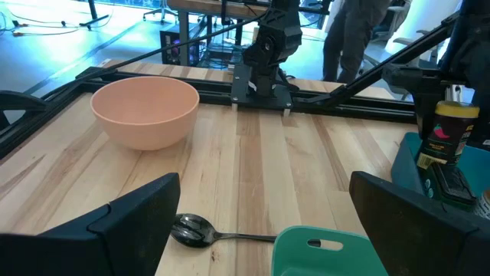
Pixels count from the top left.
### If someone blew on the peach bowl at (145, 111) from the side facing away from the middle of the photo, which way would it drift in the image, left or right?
right

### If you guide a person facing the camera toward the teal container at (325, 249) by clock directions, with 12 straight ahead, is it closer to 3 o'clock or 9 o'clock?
9 o'clock

